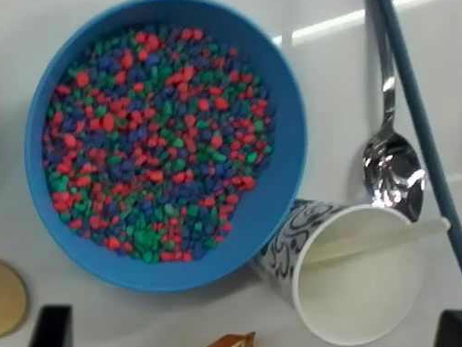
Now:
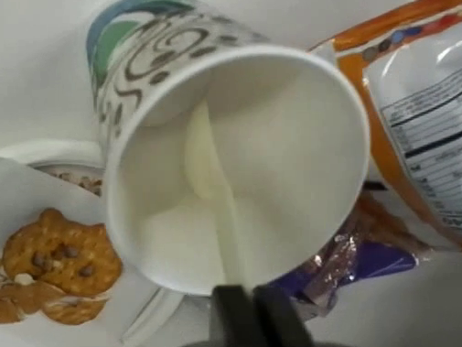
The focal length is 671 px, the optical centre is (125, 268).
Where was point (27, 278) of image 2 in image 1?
out of view
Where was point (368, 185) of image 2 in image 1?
out of view
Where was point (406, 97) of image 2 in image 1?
out of view
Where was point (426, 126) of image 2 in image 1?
out of view
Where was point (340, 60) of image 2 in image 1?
out of view
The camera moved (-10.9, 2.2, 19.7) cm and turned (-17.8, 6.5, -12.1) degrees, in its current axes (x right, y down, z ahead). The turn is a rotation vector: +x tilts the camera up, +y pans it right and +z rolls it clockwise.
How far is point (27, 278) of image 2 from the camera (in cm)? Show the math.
Same point in image 1: out of view, so can't triangulate
Estimated depth ≈ 32.6 cm
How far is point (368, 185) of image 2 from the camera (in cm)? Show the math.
Same point in image 1: out of view, so can't triangulate
Estimated depth ≈ 31.2 cm
